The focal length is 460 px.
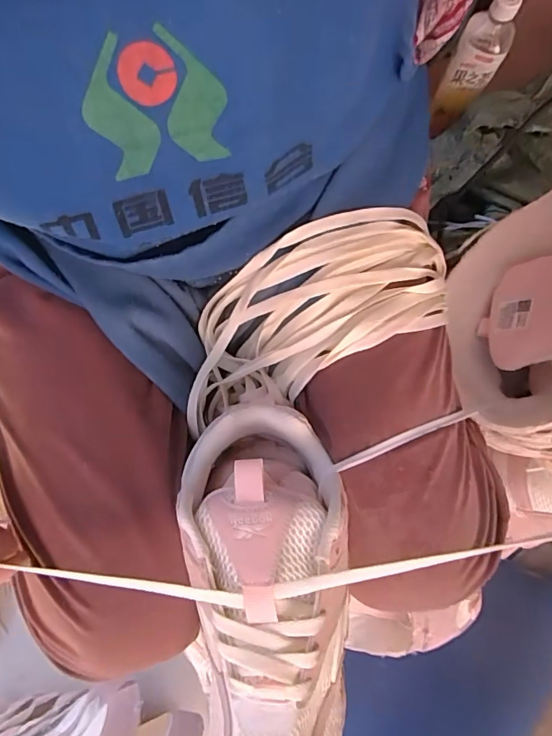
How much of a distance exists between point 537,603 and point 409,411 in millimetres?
473

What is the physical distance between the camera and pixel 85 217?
23.5 cm

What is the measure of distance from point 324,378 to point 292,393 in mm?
33

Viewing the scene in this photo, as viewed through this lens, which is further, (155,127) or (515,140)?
(515,140)

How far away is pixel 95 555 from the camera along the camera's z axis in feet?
0.815

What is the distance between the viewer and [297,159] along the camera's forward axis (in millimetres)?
248

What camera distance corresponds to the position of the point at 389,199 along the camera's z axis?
31.3 cm

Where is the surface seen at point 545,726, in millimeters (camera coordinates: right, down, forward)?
(332, 447, 608)

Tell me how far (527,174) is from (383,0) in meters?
0.535

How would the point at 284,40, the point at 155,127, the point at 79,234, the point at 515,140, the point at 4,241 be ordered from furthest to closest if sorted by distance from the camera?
the point at 515,140, the point at 4,241, the point at 79,234, the point at 155,127, the point at 284,40

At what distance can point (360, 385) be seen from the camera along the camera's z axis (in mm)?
289

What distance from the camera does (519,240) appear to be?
362 mm

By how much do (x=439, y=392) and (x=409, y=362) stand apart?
0.031 m

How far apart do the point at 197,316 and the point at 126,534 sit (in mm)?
159

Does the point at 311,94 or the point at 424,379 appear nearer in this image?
the point at 311,94

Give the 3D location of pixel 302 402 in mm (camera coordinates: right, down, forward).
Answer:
(17, 24, 319)

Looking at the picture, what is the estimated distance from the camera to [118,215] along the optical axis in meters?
0.239

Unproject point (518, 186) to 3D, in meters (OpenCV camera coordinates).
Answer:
(0.316, -0.240, 0.641)

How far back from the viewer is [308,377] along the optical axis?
30.8 cm

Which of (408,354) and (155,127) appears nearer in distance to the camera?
(155,127)

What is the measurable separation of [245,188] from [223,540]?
0.612 feet

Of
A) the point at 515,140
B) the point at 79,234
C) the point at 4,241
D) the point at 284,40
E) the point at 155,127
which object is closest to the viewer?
the point at 284,40

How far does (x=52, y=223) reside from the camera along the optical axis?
0.771ft
